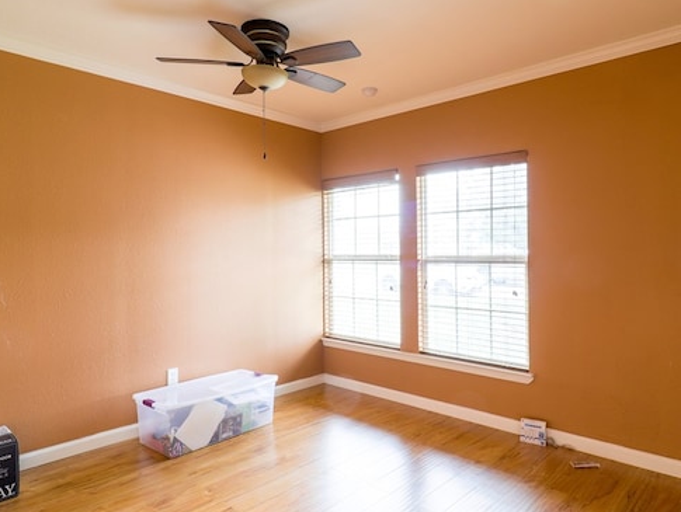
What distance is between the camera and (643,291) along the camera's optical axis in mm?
2866

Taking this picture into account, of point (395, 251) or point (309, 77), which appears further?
point (395, 251)

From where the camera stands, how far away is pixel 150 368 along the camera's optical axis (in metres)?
3.45

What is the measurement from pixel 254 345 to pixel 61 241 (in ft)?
5.95

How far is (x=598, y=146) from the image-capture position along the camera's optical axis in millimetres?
3026

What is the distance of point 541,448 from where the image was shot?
3.16 m

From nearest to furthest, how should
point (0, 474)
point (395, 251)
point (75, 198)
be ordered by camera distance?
point (0, 474)
point (75, 198)
point (395, 251)

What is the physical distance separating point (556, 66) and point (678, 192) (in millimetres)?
1185

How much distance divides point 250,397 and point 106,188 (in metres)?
1.89

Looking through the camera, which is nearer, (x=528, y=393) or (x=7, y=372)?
(x=7, y=372)

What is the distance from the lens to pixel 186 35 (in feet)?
9.17

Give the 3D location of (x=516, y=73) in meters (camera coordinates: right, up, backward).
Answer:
(1.32, 1.37, -3.36)

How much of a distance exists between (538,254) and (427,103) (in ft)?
5.31

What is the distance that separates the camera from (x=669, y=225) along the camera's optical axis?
2.77 m

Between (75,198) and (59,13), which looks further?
(75,198)

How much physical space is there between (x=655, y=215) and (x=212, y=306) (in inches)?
131

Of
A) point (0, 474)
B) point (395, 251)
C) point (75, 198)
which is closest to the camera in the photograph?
point (0, 474)

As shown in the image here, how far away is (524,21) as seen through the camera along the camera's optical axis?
2.63 meters

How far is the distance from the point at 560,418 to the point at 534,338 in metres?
0.58

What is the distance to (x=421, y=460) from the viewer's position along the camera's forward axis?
3.00 meters

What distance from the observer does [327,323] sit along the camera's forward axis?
4798 mm

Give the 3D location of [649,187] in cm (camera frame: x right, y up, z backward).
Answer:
(196, 43, -283)

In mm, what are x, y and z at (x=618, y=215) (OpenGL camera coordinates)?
(1834, 268, -2953)
